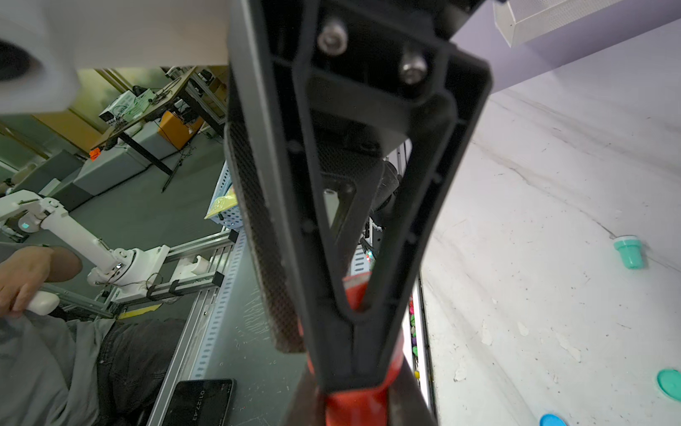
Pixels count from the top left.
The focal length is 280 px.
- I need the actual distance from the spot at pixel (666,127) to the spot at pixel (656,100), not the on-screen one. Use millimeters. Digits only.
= 60
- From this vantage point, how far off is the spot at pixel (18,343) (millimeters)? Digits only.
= 728
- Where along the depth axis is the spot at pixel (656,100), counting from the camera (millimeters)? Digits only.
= 431
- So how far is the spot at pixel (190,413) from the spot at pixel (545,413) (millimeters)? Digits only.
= 601
